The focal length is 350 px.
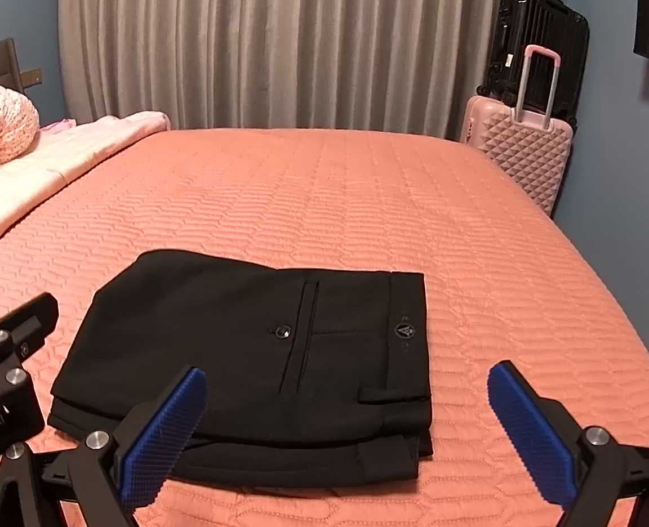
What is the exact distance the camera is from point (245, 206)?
1.897 feet

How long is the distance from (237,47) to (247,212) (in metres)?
1.204

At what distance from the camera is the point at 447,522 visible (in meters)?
0.187

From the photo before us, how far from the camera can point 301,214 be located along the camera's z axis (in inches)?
22.10

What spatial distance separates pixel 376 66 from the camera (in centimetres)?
134.9

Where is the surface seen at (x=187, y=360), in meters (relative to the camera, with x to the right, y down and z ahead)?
(-0.113, 0.079, 0.265)

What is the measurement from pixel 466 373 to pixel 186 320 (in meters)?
0.269

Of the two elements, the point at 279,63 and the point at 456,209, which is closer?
the point at 456,209

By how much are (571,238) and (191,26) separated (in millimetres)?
1937

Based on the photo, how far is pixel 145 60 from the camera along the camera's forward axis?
4.569ft

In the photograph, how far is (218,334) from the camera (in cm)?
29.0

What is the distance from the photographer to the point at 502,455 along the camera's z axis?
230 millimetres

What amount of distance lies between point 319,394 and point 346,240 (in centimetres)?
28.7

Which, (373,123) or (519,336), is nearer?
(519,336)

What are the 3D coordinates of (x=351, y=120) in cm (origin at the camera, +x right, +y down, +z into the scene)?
(11.9, -65.7, 151.6)

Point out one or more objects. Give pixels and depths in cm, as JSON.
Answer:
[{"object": "pink suitcase", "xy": [523, 151], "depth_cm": 113.6}]

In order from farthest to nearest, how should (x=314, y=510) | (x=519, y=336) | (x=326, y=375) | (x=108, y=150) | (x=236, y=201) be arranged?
(x=108, y=150), (x=236, y=201), (x=519, y=336), (x=326, y=375), (x=314, y=510)

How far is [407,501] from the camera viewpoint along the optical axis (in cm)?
20.5
